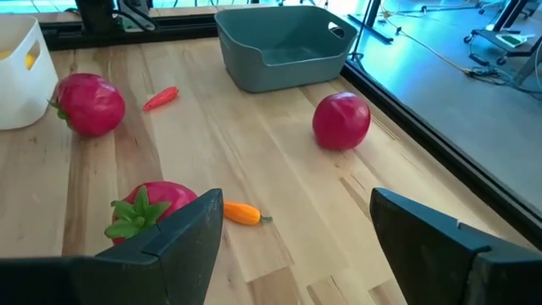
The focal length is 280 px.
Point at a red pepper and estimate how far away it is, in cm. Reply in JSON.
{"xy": [168, 94], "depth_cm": 37.5}
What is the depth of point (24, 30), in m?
0.35
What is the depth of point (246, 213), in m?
0.26
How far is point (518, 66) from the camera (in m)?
2.72
